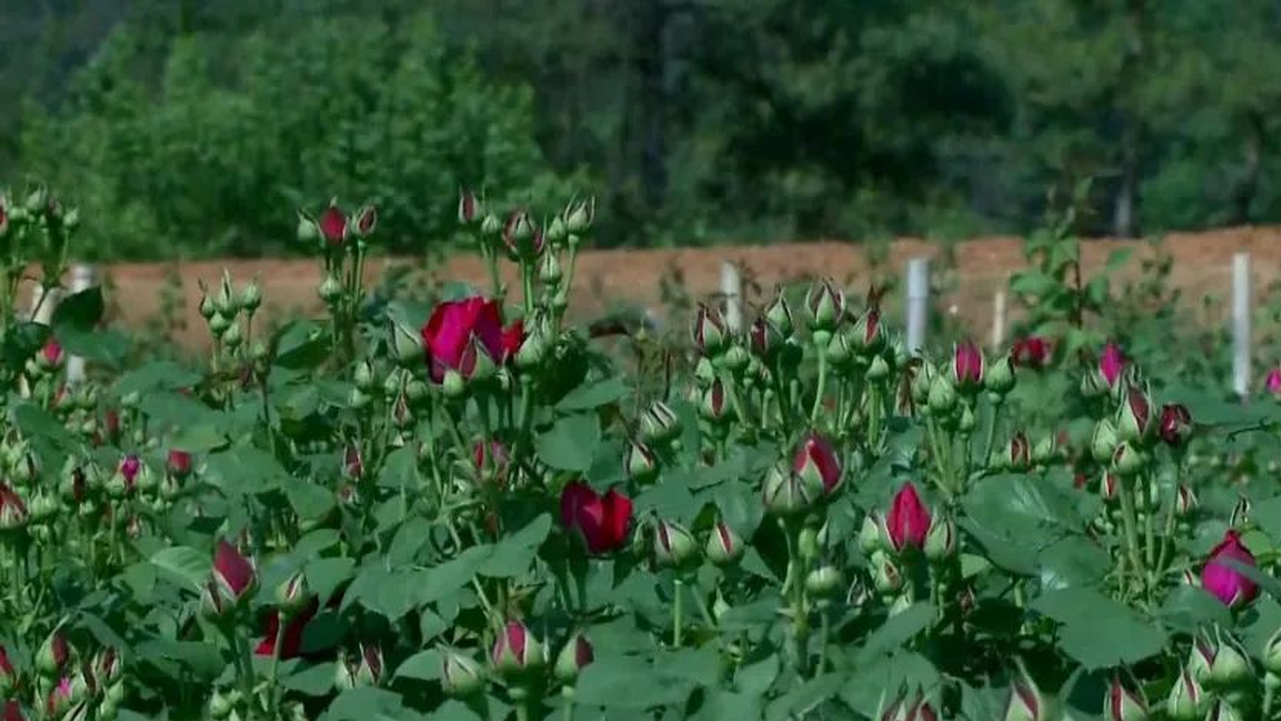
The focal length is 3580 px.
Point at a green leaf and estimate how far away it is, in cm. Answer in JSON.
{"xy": [1098, 627], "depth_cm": 167.8}
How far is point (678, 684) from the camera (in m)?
1.653
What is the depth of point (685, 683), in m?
1.656
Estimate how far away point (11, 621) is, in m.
2.005
